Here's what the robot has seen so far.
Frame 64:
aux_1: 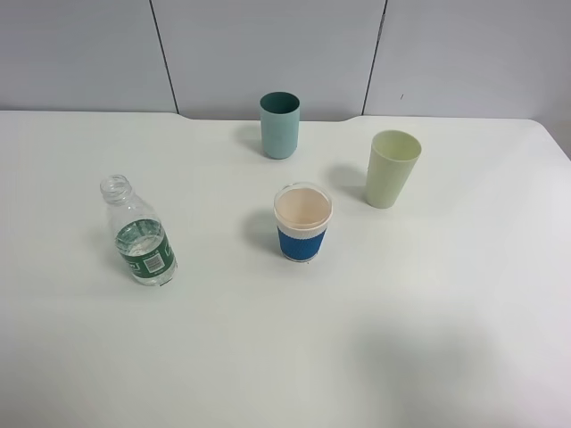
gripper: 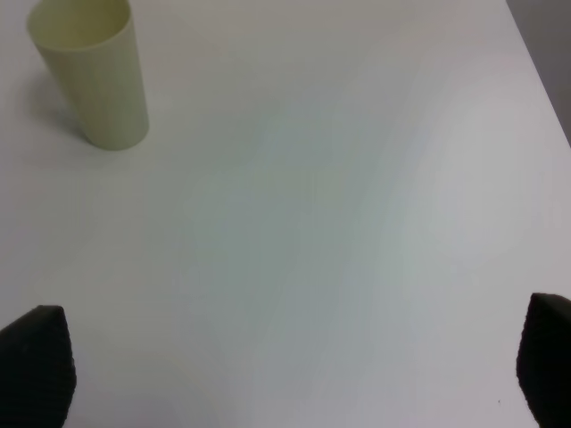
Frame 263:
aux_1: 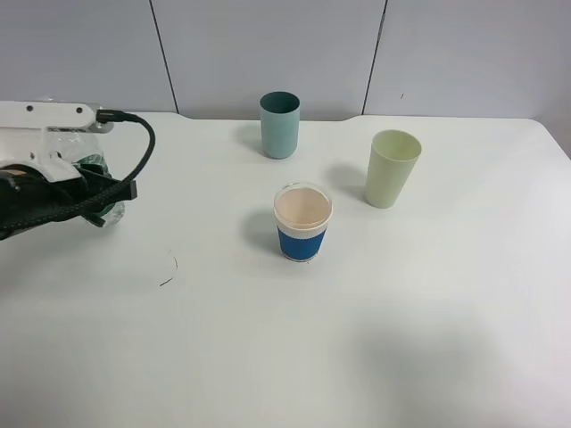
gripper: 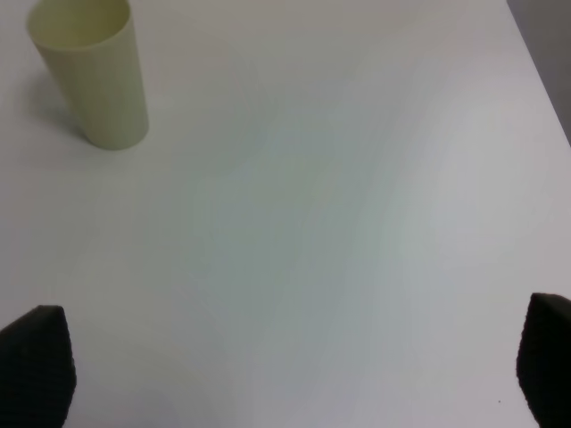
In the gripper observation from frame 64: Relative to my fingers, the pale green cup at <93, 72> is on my left.
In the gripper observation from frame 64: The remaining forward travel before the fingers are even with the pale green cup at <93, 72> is 0.293m.
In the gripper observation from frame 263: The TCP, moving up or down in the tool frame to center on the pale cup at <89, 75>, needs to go 0.016m up.
